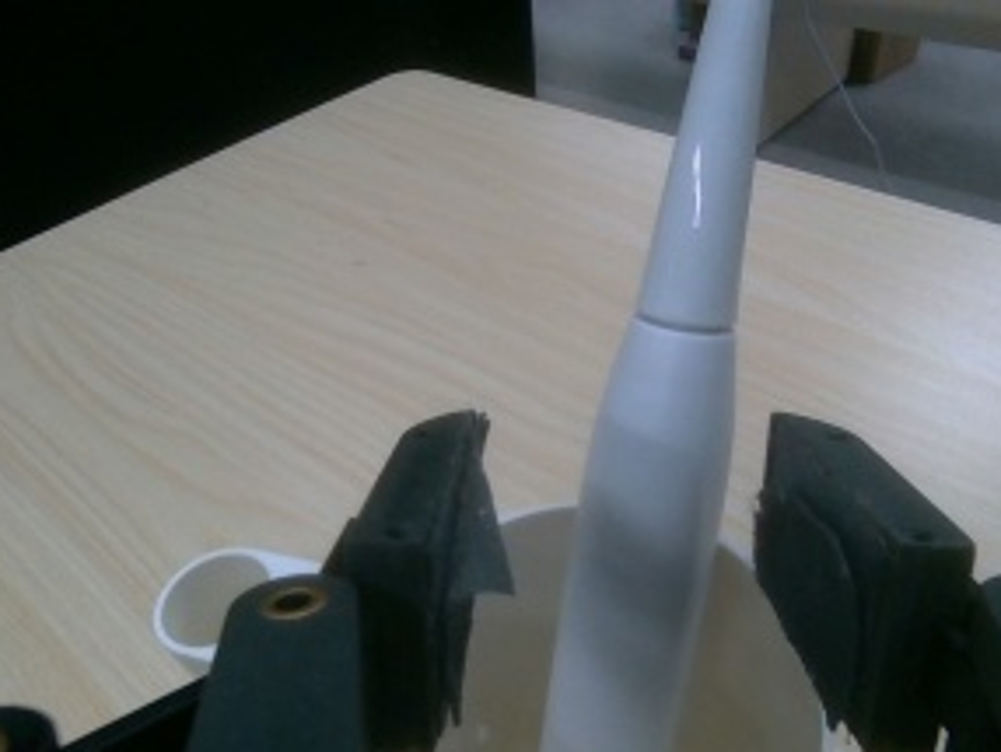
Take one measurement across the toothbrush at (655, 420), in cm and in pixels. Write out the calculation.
Physical size: about 2.0 cm
Edges: (600, 410), (730, 434)
Apparent size = sqrt((730 - 600)^2 + (434 - 410)^2) = 132 px
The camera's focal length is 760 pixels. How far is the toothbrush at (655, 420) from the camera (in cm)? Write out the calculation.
Depth = focal length * physical size / apparent size = 760 * 2.0 / 132 = 11.5 cm
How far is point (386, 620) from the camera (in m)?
0.071
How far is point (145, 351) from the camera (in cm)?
34.9
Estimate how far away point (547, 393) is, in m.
0.309
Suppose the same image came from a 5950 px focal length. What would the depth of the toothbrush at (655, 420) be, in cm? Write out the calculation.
Depth = focal length * physical size / apparent size = 5950 * 2.0 / 132 = 90.2 cm
